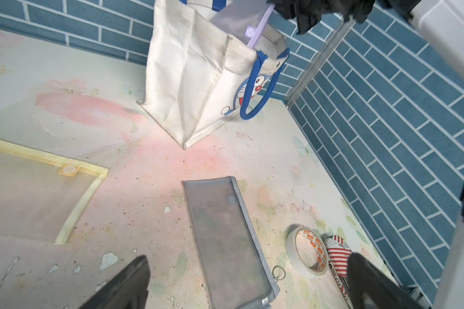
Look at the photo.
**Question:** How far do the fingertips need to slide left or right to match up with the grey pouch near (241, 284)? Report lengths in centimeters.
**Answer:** 1.1 centimeters to the left

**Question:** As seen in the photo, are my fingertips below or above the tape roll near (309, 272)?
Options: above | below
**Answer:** above

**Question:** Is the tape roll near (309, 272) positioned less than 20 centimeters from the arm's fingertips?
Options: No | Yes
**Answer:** No

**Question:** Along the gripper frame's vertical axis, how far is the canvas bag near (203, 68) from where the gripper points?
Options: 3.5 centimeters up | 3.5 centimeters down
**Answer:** 3.5 centimeters up

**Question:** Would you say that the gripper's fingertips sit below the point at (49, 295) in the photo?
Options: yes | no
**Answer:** no

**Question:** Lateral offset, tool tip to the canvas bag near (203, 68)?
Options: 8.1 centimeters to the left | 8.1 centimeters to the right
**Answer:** 8.1 centimeters to the left

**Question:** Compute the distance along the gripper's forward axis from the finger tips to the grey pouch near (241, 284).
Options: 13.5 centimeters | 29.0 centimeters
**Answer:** 13.5 centimeters

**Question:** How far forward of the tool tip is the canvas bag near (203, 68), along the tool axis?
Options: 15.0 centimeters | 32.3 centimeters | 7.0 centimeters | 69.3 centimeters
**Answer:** 32.3 centimeters

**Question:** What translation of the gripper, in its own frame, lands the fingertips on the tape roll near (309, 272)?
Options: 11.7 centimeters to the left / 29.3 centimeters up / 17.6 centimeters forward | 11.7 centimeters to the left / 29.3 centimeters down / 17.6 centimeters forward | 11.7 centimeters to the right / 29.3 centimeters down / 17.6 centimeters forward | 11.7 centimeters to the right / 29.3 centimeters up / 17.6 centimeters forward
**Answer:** 11.7 centimeters to the right / 29.3 centimeters down / 17.6 centimeters forward

